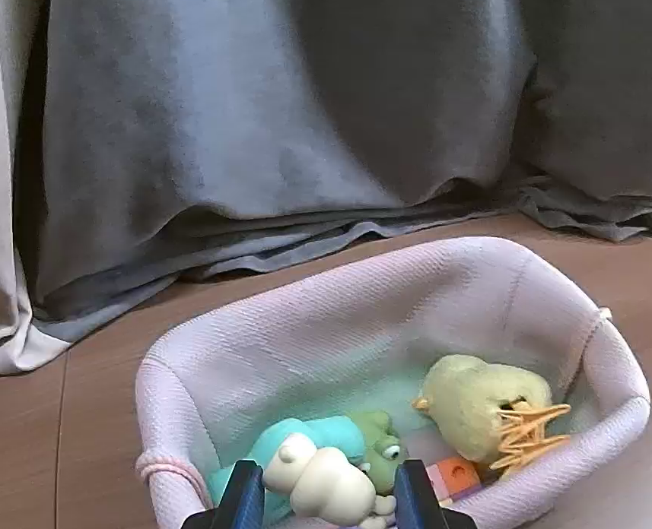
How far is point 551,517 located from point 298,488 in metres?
0.21

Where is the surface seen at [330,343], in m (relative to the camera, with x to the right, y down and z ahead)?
(0.003, 0.043, 0.256)

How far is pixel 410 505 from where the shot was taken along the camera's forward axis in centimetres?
9.3

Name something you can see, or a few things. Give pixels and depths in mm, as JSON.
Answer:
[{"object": "pale pink woven fabric basket", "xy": [616, 424], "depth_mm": 169}]

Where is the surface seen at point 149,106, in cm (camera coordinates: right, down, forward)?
(-12.1, -11.5, 30.1)

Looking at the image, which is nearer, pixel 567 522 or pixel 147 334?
pixel 567 522

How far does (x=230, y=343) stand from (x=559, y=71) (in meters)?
0.42

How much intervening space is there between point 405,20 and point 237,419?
1.108ft

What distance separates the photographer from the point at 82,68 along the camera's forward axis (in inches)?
10.39

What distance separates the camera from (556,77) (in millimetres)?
424

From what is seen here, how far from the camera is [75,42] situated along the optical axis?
9.93 inches

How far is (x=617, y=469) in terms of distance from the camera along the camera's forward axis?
248 mm

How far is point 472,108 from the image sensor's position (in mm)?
409

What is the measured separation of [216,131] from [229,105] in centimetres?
2.6

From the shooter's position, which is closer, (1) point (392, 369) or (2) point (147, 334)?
(1) point (392, 369)

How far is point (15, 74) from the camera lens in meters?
0.27

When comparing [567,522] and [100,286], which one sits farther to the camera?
[100,286]

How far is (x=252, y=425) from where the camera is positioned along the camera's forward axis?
0.788 feet
